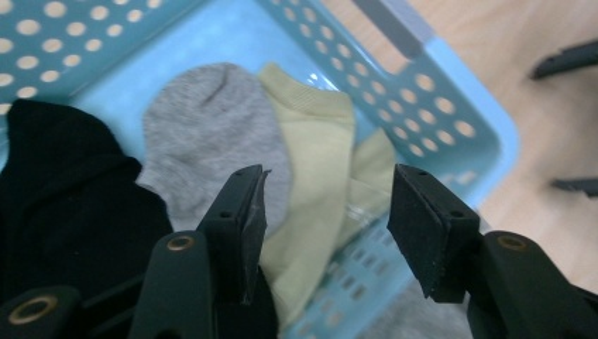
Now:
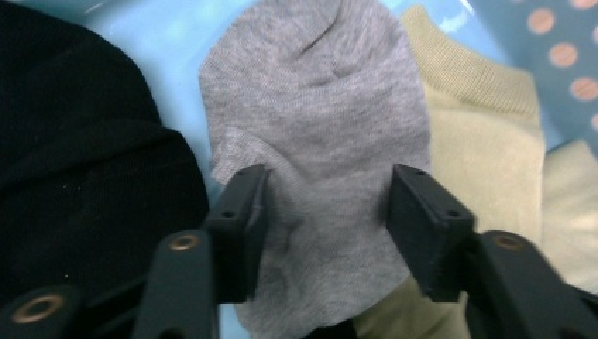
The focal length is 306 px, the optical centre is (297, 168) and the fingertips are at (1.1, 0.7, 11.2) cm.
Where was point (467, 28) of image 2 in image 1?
[307, 70]
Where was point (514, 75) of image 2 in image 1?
[334, 95]
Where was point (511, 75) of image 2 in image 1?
[332, 96]
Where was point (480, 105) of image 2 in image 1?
[317, 115]
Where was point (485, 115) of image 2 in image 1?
[319, 120]
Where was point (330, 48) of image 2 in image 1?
[221, 97]
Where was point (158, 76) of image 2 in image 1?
[118, 126]
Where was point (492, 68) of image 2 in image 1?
[320, 93]
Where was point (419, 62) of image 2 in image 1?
[277, 95]
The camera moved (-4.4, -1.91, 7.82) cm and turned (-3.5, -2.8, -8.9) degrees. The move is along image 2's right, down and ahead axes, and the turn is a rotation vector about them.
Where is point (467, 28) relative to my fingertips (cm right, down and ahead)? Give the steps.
In image 1: (307, 70)
Lens distortion: small
Without the rotation = (307, 70) rotated by (3.5, 2.8, 8.9) degrees = (339, 53)
Parallax in x = 339 - 467 = -128 px
Pixels from centre = 339 - 297 = 42 px
Depth = (focal length * move right - pixels from centre * move ahead) / parallax = (306 * (-4.4) - 42 * 7.82) / (-128) = (-1346.4 - 328.44) / (-128) = -1674.84 / (-128) = 13.1 cm
Right of the camera: about 7.4 cm
Down from the camera: about -6.1 cm
Offset = (right, down, depth) - fingertips = (7.4, -6.1, 13.1) - (1.1, 0.7, 11.2) = (6.3, -6.8, 1.9) cm
Would closing now pinch that exact spot? no
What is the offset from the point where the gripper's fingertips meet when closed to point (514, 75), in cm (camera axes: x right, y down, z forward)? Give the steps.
In image 1: (334, 95)
Lens distortion: small
Without the rotation = (334, 95) rotated by (3.5, 2.8, 8.9) degrees = (363, 82)
Parallax in x = 363 - 514 = -151 px
Pixels from centre = 363 - 297 = 66 px
Depth = (focal length * move right - pixels from centre * move ahead) / parallax = (306 * (-4.4) - 66 * 7.82) / (-151) = (-1346.4 - 516.12) / (-151) = -1862.52 / (-151) = 12.3 cm
Right of the camera = (x - centre x) * depth / focal length = (514 - 297) * 12.3 / 306 = 8.7 cm
Down from the camera = (y - centre y) * depth / focal length = (75 - 168) * 12.3 / 306 = -3.7 cm
Offset = (right, down, depth) - fingertips = (8.7, -3.7, 12.3) - (1.1, 0.7, 11.2) = (7.6, -4.4, 1.1) cm
Would closing now pinch that exact spot? no
